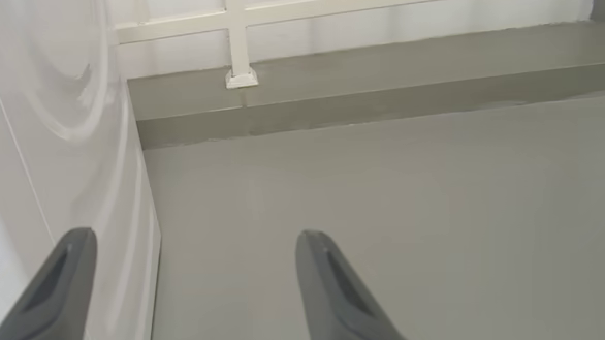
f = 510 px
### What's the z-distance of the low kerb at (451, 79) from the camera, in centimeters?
About 116.5cm.

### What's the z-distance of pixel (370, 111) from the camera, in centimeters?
About 115.9cm.

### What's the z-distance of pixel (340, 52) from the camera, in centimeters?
About 136.0cm.

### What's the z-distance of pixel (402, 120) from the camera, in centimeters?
About 116.6cm.

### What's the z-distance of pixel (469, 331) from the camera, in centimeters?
About 67.9cm.

